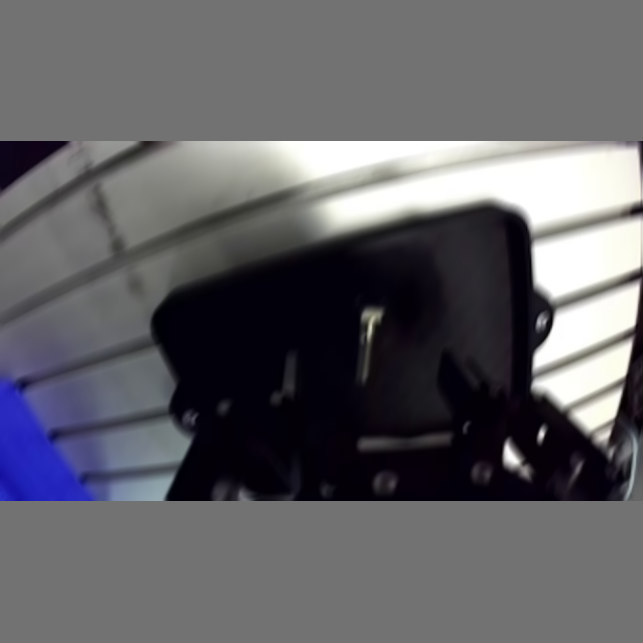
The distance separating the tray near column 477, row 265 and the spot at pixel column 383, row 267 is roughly 0.053 meters.
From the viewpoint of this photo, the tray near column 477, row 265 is 0.178 meters away.
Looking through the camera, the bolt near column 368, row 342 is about 0.185 meters away.
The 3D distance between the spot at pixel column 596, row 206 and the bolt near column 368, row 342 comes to 0.170 meters.
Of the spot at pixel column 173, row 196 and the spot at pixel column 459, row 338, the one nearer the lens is the spot at pixel column 173, row 196.
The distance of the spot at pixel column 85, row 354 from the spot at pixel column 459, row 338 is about 0.228 meters.
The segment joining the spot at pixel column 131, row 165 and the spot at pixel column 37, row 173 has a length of 0.063 meters.
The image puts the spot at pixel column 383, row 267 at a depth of 0.179 meters.
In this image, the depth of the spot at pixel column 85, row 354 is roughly 0.202 meters.
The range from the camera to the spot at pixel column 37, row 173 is 0.153 meters.
